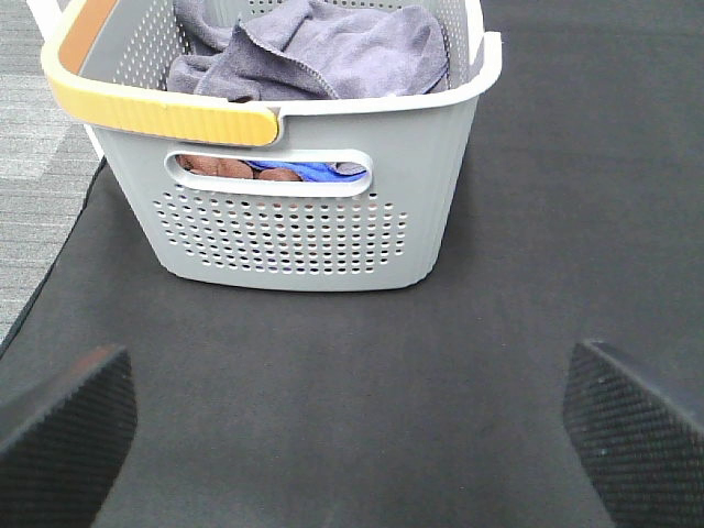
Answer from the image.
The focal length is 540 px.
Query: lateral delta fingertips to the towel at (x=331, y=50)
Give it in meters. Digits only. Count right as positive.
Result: -0.011
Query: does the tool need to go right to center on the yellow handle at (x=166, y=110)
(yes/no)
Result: no
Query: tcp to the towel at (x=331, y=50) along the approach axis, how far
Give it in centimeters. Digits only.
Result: 44.0
